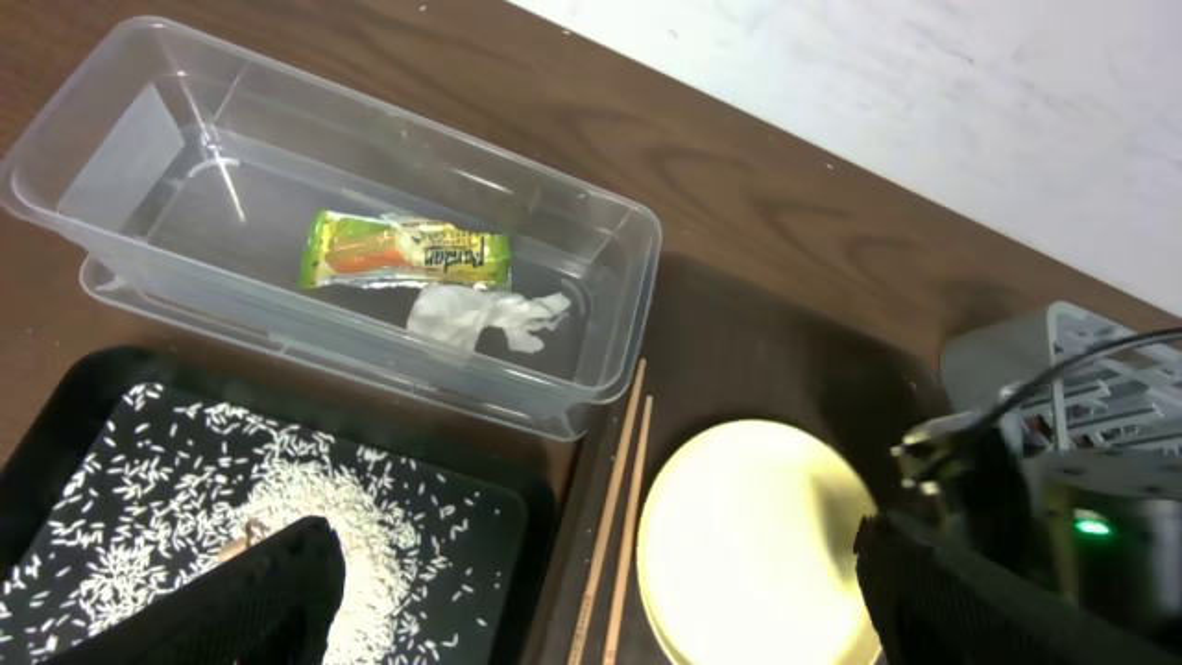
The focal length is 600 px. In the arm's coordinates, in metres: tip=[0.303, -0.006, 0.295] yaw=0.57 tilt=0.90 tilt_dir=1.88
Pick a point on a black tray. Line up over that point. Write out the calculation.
Black tray: pixel (56, 444)
Where the gripper would land: (435, 573)
Error right in the picture ≈ -0.208 m
Error up in the picture ≈ 0.061 m
Picture right, in the arm's axes = (cos(yaw), sin(yaw)) = (cos(0.57), sin(0.57)) = (0.842, 0.540)
Picture up, in the arm's axes = (-sin(yaw), cos(yaw)) = (-0.540, 0.842)
Move = error right × picture right + error up × picture up = -0.208 × (0.842, 0.540) + 0.061 × (-0.540, 0.842) = (-0.208, -0.061) m
New position = tip + move = (0.303, -0.006) + (-0.208, -0.061) = (0.095, -0.067) m
Distance to move = √((-0.208)² + (-0.061)²) = 0.217 m
Lined up before the move (within 0.02 m)? 0.217 ≥ 0.02, so no
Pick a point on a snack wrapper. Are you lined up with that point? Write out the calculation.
Snack wrapper: pixel (399, 250)
Where the gripper would land: (435, 573)
Error right in the picture ≈ -0.047 m
Error up in the picture ≈ 0.205 m
Picture right, in the arm's axes = (cos(yaw), sin(yaw)) = (cos(0.57), sin(0.57)) = (0.842, 0.540)
Picture up, in the arm's axes = (-sin(yaw), cos(yaw)) = (-0.540, 0.842)
Move = error right × picture right + error up × picture up = -0.047 × (0.842, 0.540) + 0.205 × (-0.540, 0.842) = (-0.150, 0.147) m
New position = tip + move = (0.303, -0.006) + (-0.150, 0.147) = (0.153, 0.141) m
Distance to move = √((-0.150)² + 0.147²) = 0.210 m
Lined up (within 0.02 m)? 0.210 ≥ 0.02, so no
